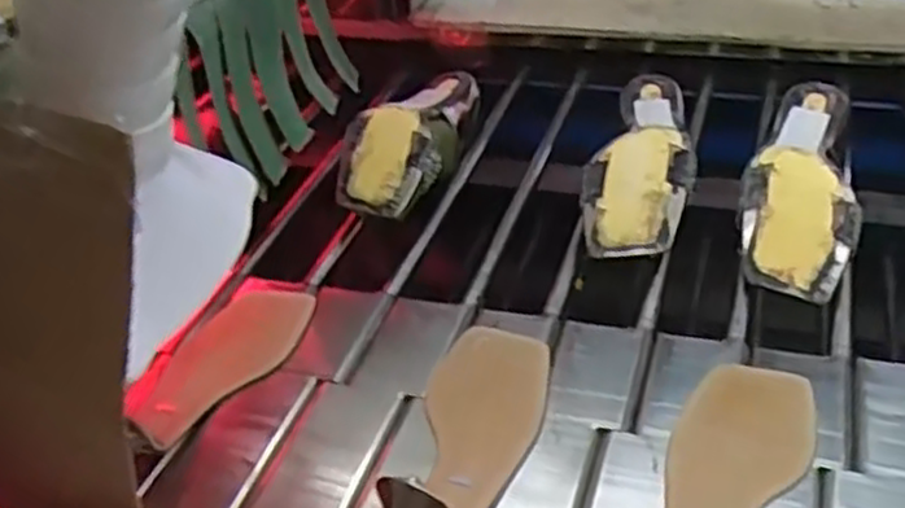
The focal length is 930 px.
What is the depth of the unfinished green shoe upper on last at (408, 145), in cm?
81.4
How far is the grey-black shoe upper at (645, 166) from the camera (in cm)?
76.2
